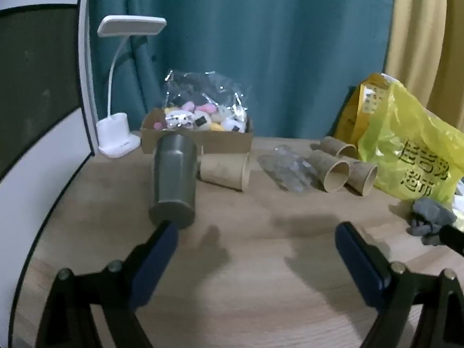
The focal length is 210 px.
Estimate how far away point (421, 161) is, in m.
0.396
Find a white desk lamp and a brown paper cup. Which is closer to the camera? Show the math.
White desk lamp: at (117, 131), depth ≈ 42.2 cm
Brown paper cup: at (225, 171), depth ≈ 36.0 cm
Comparison: 36.0 < 42.2
Closer to the camera: brown paper cup
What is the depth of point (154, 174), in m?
0.289
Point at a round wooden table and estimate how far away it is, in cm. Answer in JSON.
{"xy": [256, 303], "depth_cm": 21.9}
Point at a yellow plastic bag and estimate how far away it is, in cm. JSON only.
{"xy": [407, 138], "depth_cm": 40.9}
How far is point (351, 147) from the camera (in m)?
0.482
